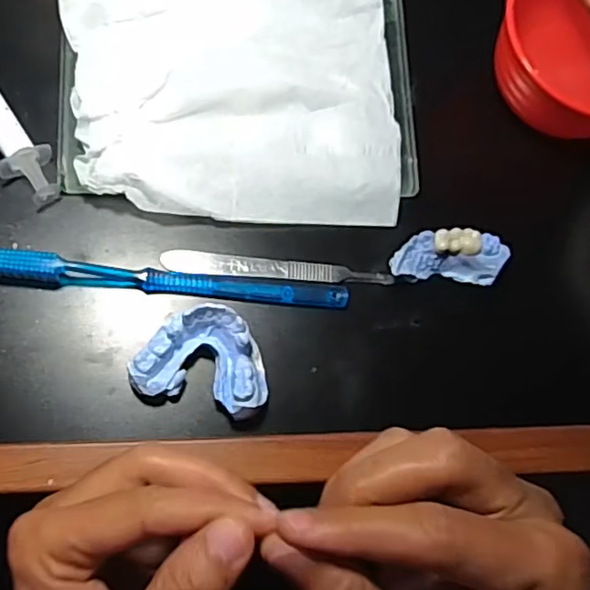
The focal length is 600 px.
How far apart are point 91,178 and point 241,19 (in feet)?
0.42

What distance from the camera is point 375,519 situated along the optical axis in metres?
0.18

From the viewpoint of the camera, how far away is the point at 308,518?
18.3 centimetres

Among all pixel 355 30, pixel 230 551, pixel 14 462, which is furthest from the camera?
pixel 355 30

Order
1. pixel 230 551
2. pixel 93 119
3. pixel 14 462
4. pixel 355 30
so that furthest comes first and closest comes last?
pixel 355 30, pixel 93 119, pixel 14 462, pixel 230 551

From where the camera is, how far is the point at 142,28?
0.34 m

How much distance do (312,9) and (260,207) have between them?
0.390ft

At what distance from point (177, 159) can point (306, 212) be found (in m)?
0.08

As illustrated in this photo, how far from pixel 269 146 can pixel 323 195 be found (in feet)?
0.13

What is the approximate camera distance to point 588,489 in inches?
45.23

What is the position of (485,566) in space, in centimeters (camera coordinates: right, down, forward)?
(5.6, 8.3, 18.4)

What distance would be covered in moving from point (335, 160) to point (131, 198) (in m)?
0.11

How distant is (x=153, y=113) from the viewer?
0.32 metres

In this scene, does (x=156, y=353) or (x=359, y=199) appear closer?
(x=156, y=353)

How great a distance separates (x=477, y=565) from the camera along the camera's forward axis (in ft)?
0.60

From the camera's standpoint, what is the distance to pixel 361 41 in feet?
1.21

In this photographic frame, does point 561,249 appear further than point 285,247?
Yes

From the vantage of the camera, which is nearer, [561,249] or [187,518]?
[187,518]

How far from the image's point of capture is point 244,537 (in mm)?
184

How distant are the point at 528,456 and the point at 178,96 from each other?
0.866ft

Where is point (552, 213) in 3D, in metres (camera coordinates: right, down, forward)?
(0.154, -0.047, 0.404)

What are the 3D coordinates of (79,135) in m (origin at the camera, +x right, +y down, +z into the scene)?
(-0.117, -0.085, 0.317)

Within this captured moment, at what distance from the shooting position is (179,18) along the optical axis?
345 millimetres
